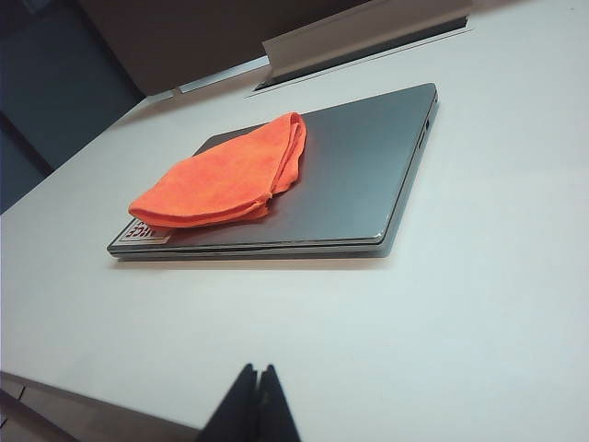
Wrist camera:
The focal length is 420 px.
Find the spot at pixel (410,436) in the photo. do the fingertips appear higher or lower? higher
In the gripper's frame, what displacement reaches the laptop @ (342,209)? right by 3.8 cm / down by 8.1 cm / forward by 21.9 cm
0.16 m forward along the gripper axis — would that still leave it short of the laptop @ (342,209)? yes
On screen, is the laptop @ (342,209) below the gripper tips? no
